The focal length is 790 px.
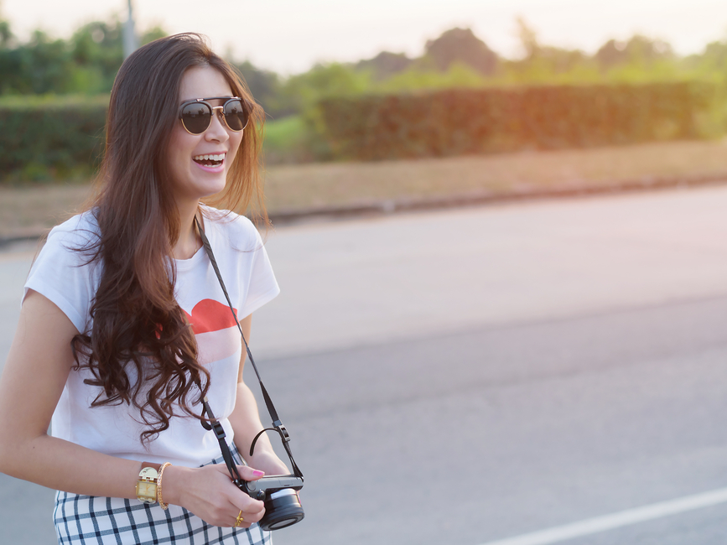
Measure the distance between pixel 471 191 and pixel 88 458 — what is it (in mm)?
14251

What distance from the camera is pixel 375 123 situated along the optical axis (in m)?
18.1

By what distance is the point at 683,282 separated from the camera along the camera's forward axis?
834 centimetres

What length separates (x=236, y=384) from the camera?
1889mm

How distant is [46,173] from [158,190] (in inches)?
576

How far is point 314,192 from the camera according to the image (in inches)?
587

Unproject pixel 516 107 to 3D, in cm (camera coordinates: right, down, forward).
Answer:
(376, -406, 1950)

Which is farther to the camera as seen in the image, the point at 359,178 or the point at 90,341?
the point at 359,178

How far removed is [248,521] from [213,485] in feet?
0.34

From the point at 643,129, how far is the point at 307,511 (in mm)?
19507

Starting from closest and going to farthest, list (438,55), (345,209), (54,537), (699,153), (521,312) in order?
(54,537) → (521,312) → (345,209) → (699,153) → (438,55)

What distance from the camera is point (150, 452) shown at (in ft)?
5.43

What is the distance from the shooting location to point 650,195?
15214 millimetres

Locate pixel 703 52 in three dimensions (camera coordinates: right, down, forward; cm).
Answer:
(1379, -892, 3213)

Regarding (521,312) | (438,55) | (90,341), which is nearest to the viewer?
(90,341)

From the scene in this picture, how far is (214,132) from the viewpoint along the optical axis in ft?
5.57

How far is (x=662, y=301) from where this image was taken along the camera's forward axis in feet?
25.1

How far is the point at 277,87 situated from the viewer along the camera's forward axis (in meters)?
23.8

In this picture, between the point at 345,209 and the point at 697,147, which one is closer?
the point at 345,209

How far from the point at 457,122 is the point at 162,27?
33.0 feet

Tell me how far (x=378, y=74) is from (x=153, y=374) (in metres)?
23.3

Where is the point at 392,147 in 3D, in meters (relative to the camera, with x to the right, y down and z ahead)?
(0.66, -2.89, 18.38)

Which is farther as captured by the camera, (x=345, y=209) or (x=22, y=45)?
(x=22, y=45)
